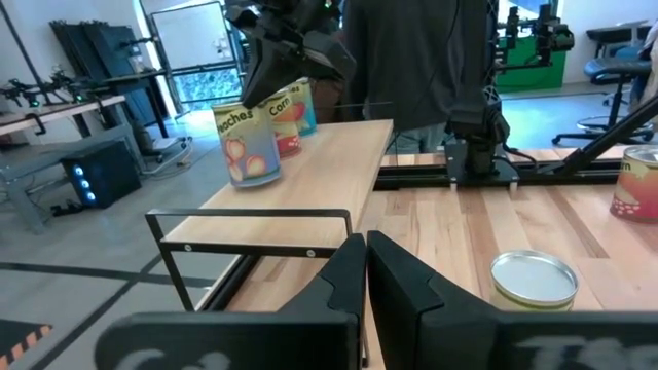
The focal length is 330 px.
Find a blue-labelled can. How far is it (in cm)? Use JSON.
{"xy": [304, 101], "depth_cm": 56.9}
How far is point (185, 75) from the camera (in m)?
4.60
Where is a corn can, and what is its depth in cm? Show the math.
Location: (633, 207)
Edge pixels: (633, 146), (633, 220)
Size in the image = 220 − 146 = 74 px
Actual size ≈ 10.8 cm
Depth = focal length × actual size / size in the image = 330 × 10.8 / 74 = 48.2 cm
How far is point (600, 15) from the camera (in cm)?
388.2
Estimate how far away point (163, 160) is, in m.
3.70
